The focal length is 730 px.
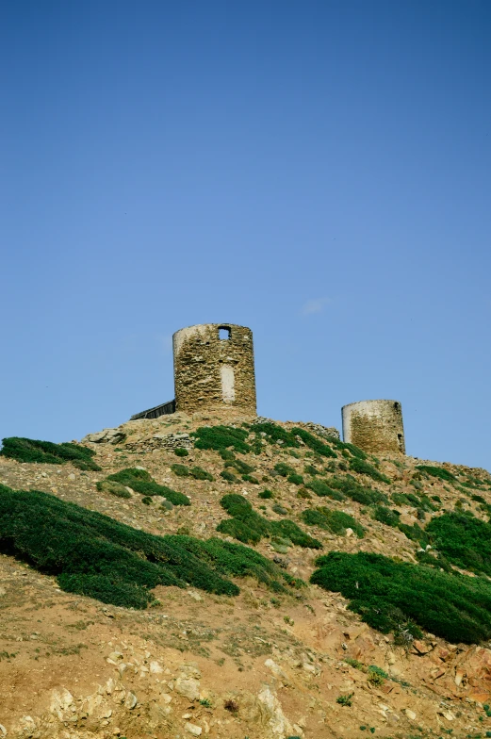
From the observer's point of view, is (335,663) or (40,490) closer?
(335,663)

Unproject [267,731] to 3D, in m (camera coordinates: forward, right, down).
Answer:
(11.88, 0.35, 5.93)

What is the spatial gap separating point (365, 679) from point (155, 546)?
5.61 metres

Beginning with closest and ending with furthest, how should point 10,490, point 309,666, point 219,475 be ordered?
point 309,666 < point 10,490 < point 219,475

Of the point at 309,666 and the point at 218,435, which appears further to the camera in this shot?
the point at 218,435

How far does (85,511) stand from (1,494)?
2221mm

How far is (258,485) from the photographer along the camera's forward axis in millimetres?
25734

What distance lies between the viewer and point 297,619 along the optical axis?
55.9ft

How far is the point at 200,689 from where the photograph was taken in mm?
12109

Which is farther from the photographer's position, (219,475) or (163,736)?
(219,475)

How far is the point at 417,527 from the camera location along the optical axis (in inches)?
1043

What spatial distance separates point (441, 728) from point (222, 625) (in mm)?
4662

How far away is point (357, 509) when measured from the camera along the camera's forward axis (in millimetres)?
26156

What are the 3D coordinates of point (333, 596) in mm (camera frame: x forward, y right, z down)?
(18641, 2250, 5818)

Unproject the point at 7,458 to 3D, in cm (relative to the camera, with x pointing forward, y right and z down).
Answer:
(2336, -767, 286)

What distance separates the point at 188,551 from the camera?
60.1 ft

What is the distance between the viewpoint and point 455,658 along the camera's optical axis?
16.8m

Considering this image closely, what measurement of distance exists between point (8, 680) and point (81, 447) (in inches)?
670

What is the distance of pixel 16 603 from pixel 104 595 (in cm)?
174

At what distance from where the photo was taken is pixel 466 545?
25859 millimetres

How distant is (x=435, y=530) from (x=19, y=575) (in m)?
17.0

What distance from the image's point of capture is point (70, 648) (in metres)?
11.8

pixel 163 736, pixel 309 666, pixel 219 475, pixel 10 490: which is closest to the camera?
pixel 163 736
